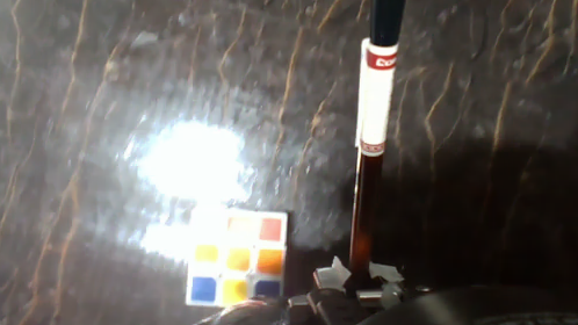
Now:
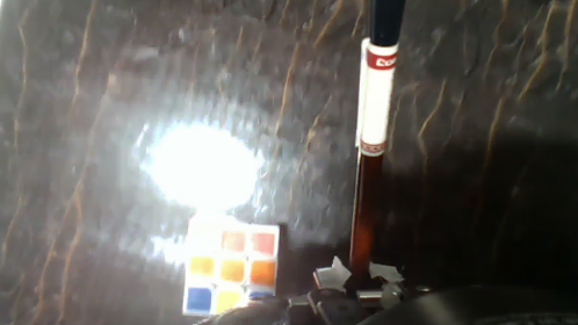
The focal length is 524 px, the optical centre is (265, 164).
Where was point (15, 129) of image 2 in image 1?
[8, 118]
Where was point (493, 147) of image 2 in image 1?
[501, 132]
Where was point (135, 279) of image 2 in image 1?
[134, 272]
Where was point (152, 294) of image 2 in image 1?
[152, 287]
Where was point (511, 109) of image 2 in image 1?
[519, 93]
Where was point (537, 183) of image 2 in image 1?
[547, 169]
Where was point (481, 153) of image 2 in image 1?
[489, 138]
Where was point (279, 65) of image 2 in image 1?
[282, 50]
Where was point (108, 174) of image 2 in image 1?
[106, 163]
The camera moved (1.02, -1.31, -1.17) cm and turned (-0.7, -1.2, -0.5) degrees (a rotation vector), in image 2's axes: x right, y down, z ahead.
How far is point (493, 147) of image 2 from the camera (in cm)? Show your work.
In image 1: (501, 132)
Lens distortion: small
Without the rotation = (501, 132) rotated by (0.7, 1.2, 0.5) degrees = (515, 127)
Disparity in x = 515 - 493 = 22 px
Pixels from centre = 515 - 265 = 250 px
Depth = (focal length · move right - pixels from centre · move ahead) / disparity = (524 · 1.02 - 250 · (-1.17)) / 22 = (534.48 - (-292.5)) / 22 = 826.98 / 22 = 37.6 cm
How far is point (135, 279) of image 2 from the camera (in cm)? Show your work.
In image 1: (134, 272)
Lens distortion: small
Without the rotation = (134, 272) rotated by (0.7, 1.2, 0.5) degrees = (145, 264)
Disparity in y = 264 - 279 = -15 px
Pixels from centre = 264 - 164 = 100 px
Depth = (focal length · move down - pixels from centre · move ahead) / disparity = (524 · (-1.31) - 100 · (-1.17)) / (-15) = (-686.44 - (-117)) / (-15) = -569.44 / (-15) = 38.0 cm
